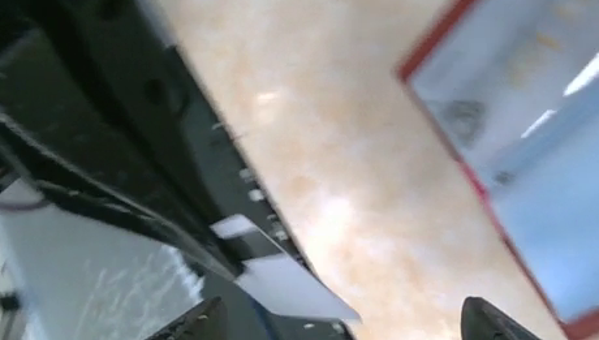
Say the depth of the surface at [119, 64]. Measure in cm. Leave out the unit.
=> 16.8
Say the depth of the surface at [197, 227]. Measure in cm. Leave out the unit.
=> 20.2
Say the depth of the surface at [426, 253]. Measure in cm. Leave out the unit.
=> 29.2
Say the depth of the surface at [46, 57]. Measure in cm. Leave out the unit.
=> 14.9
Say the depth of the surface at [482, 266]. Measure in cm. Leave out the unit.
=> 26.7
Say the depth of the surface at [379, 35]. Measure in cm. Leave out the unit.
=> 30.5
